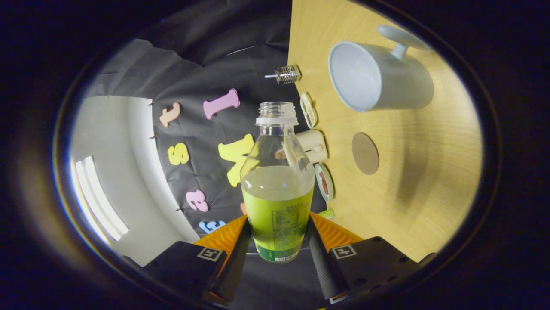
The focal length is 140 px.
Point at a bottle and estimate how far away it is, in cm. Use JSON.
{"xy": [277, 171], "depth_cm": 9.6}
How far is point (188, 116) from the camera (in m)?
0.811
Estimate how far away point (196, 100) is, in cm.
78.4
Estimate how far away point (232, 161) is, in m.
0.881
